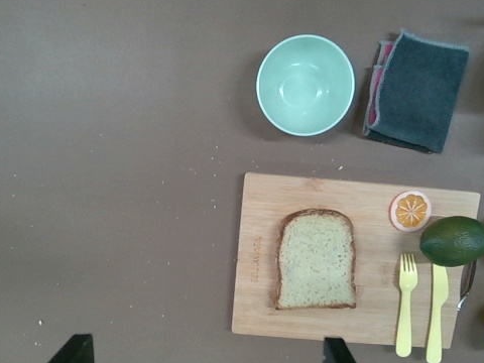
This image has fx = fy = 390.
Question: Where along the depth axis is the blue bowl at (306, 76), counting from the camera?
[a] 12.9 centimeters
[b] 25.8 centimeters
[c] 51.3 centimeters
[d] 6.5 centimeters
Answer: [c]

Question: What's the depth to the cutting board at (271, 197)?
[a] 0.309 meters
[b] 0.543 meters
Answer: [b]

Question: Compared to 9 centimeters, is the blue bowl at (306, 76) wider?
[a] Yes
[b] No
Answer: [a]

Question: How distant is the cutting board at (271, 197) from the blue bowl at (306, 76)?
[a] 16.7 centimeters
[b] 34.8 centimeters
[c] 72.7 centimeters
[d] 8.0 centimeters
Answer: [a]

